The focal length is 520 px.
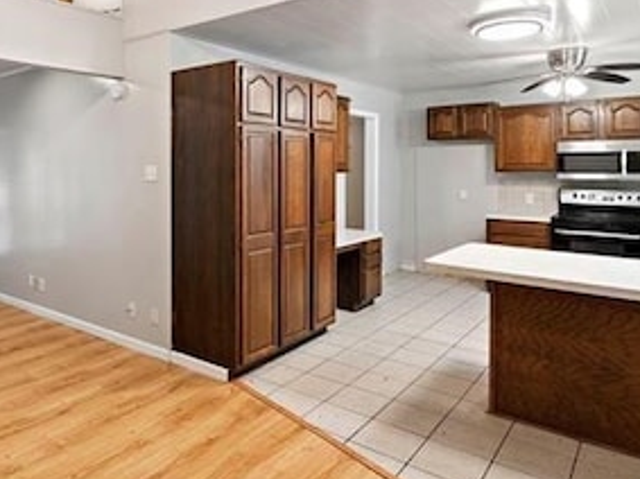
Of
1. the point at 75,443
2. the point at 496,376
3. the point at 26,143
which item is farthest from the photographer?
the point at 26,143

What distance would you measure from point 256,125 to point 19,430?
2378 millimetres

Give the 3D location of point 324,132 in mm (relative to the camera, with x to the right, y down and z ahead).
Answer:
(-6, -925, 4393)

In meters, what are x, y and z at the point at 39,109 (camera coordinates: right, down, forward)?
(-2.71, -1.24, 4.46)

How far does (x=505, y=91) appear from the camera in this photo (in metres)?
6.67

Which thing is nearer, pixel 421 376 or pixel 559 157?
pixel 421 376

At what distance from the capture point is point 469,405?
360 centimetres

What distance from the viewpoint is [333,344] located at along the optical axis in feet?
14.9

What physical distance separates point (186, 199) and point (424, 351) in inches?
87.3

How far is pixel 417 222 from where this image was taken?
755 centimetres

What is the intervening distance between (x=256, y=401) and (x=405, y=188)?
15.4ft

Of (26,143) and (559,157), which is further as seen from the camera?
(559,157)

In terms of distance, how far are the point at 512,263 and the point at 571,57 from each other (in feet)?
6.70

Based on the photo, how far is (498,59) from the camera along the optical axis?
16.8 feet

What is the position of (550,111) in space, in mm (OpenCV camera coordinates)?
(2457, -1492, 6329)

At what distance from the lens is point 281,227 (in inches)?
157

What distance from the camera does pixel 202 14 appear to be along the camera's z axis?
3.36 m

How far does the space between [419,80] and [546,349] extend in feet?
12.7

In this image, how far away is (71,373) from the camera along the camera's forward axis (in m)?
3.60

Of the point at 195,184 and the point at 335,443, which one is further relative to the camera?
the point at 195,184

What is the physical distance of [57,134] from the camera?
435 cm

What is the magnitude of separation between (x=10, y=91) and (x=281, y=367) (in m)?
3.81

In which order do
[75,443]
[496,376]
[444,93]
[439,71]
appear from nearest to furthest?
[75,443] → [496,376] → [439,71] → [444,93]
